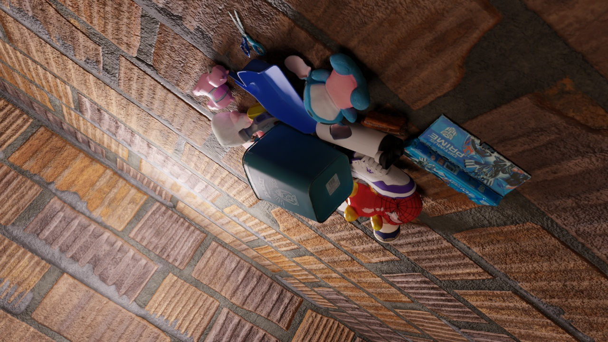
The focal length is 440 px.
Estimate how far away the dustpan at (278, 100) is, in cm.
109.6
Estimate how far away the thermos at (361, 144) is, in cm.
103.0
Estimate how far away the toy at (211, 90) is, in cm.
122.4
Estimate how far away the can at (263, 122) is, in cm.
125.7
